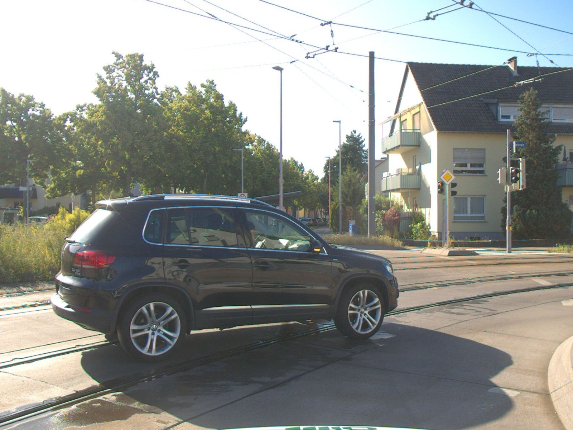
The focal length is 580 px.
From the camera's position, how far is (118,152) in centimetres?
4268

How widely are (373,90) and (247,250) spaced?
26210mm

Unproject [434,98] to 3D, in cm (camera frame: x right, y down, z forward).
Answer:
(962, -719, 3732)

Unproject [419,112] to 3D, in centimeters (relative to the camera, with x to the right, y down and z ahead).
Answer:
(902, -662, 3903)

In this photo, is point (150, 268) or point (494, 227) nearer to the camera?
point (150, 268)

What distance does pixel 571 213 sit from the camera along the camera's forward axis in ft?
102

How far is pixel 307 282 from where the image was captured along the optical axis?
22.1ft

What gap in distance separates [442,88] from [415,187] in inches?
262

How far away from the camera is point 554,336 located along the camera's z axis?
7.34 m

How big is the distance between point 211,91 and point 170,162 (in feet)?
26.6

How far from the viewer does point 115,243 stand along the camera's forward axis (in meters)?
5.86

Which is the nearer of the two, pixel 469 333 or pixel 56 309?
pixel 56 309

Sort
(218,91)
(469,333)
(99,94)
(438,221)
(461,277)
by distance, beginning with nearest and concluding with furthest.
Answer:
1. (469,333)
2. (461,277)
3. (438,221)
4. (99,94)
5. (218,91)

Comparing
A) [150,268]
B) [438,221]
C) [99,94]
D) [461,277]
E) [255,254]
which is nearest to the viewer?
[150,268]

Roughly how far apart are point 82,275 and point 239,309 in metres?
1.67

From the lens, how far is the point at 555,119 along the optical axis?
36.5 m

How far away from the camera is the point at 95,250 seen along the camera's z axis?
5704 millimetres

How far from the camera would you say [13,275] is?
11.8 m

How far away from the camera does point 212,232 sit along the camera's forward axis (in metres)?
6.43

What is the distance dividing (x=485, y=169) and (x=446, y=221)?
400cm

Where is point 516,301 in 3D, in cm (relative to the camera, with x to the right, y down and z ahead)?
(394, 142, 983)

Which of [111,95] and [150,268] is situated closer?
[150,268]

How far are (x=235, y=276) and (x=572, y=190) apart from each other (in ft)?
116
